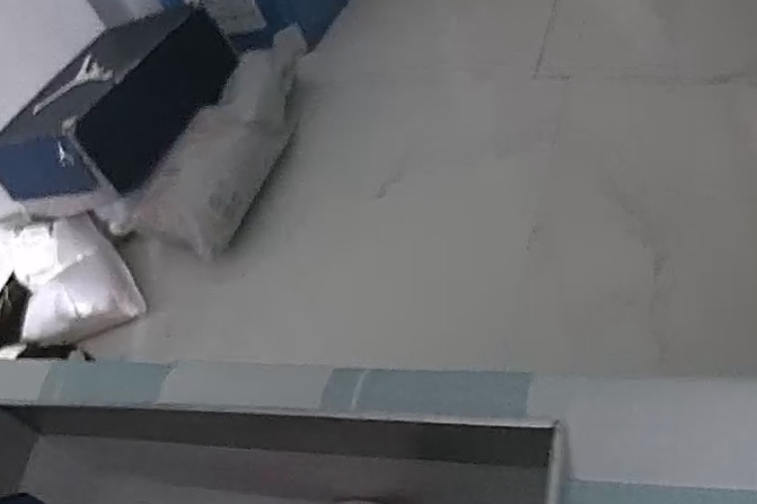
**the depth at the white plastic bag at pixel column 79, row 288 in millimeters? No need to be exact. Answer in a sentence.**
The white plastic bag at pixel column 79, row 288 sits 949 mm from the camera.

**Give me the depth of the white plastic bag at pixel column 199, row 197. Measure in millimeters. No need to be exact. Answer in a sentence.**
The white plastic bag at pixel column 199, row 197 has a depth from the camera of 904 mm.

